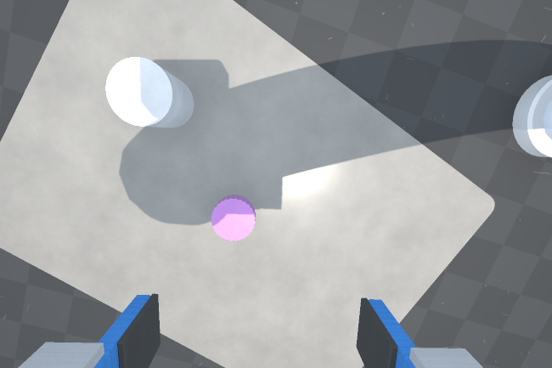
### In the wrist camera image, what side-to-side and up-down translation aligns the tool tip with the cylinder near 148,94 in metres? Leave out the unit. Positive means right and down.
(-0.090, -0.107)

### For the TCP to reach point 16,17, what translation is needed in the TCP frame in metres? Leave out the unit. Positive means right and down and forward.
(-0.243, -0.190, 0.232)

### Determine how far the end effector tips are from the cap near 233,217. Report lengths in metres. Leave out the unit.
0.217

### how much sideways and how much vertical for the gripper to target point 530,118
Report lengths in metres. Leave out the unit. Count right and down as positive.
(0.284, -0.094)

### What's the remaining forward stroke to the cylinder near 148,94 in metres? Leave out the unit.
0.149

### Next target point 258,93: what gripper-frame move gets the fingertips there in metres? Leave out the unit. Count right and down and forward as positive.
(-0.004, -0.121, 0.235)

